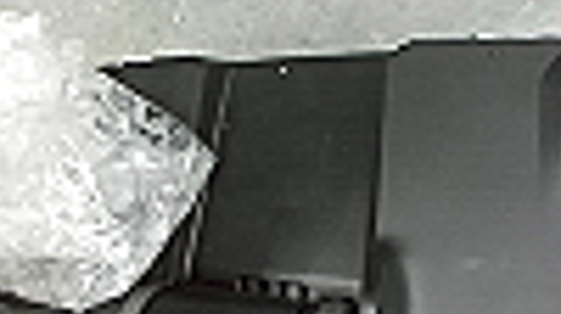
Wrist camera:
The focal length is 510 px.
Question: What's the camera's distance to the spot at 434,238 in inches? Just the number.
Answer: 15.5

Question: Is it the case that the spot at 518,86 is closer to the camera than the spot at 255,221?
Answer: yes

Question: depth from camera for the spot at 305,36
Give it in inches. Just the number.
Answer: 30.6

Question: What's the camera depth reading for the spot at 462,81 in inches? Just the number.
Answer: 16.6

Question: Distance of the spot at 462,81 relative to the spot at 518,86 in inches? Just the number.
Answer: 1.7

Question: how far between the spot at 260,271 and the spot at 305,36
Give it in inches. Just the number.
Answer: 16.8

